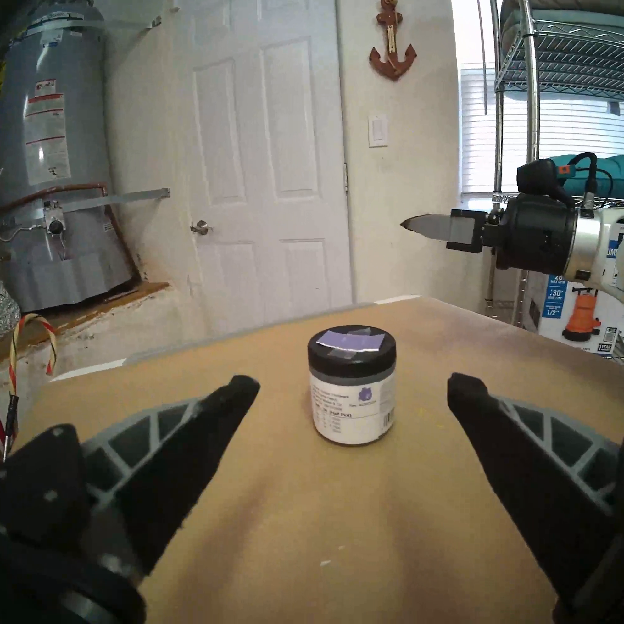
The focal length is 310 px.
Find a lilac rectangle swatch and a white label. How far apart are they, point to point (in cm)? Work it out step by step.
Lilac rectangle swatch: at (358, 343), depth ≈ 24.2 cm
White label: at (352, 415), depth ≈ 23.1 cm
Gap across the image ≈ 5.4 cm
Depth gap = 24.2 - 23.1 = 1.1 cm
Straight-line distance = √(gap across the image² + depth gap²) = √(5.4² + 1.1²) = 5.5 cm
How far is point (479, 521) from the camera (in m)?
0.178
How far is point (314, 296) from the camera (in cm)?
141.5
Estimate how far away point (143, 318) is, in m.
1.373
